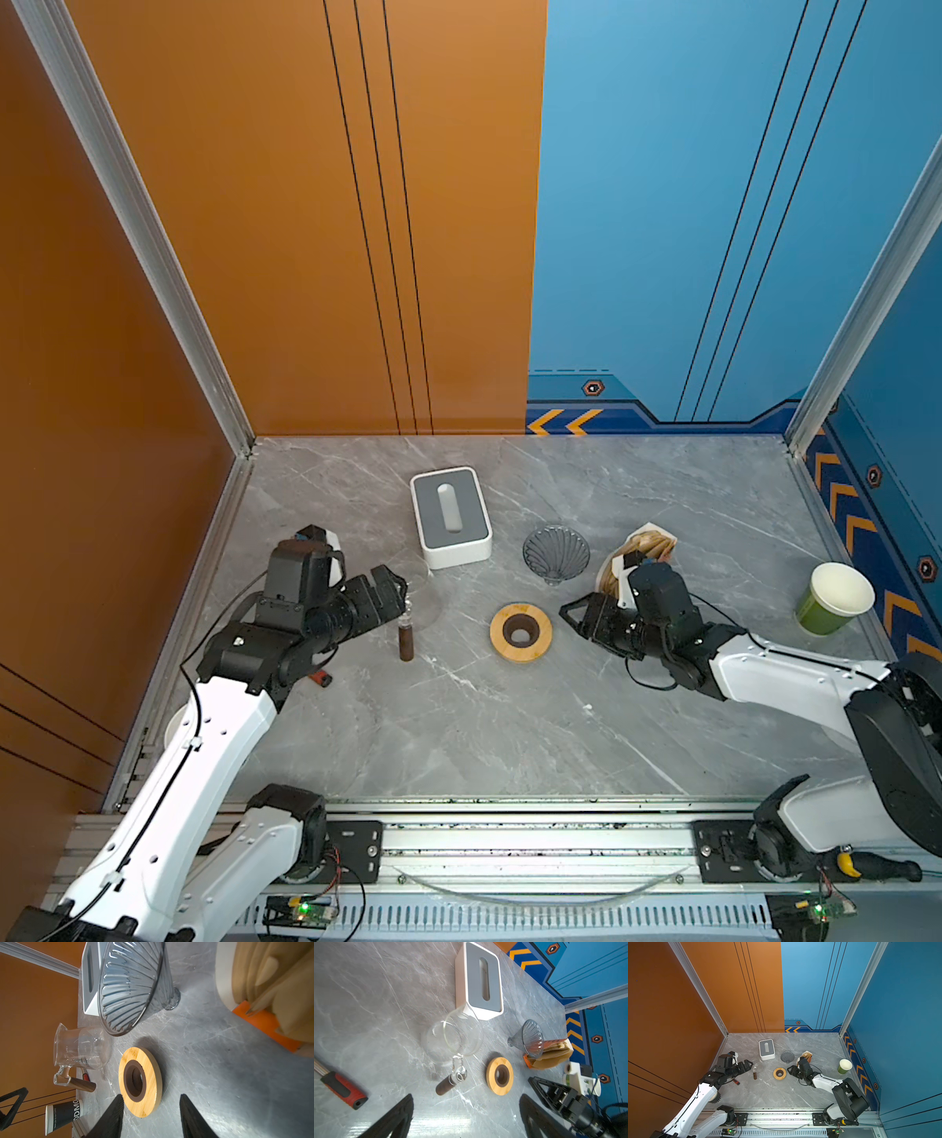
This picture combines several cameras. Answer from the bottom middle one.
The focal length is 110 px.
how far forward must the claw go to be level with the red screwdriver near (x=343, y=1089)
About 58 mm along the axis.
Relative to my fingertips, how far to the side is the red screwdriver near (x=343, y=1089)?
188 mm to the left or so.
